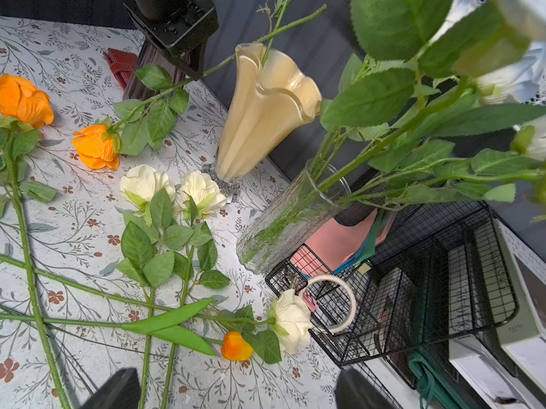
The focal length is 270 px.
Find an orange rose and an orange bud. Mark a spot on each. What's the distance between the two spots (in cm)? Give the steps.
Orange rose: at (22, 101), depth ≈ 36.1 cm
Orange bud: at (96, 150), depth ≈ 38.9 cm
Offset in the image plane ≈ 10.1 cm
Depth offset = 38.9 - 36.1 = 2.8 cm
Distance = √(offset in the image plane² + depth offset²) = √(10.1² + 2.8²) = 10.5 cm
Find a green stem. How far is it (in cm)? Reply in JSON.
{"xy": [9, 145], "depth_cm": 34.7}
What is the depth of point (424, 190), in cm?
25.1
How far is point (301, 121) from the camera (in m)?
0.354
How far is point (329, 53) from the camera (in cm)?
54.0
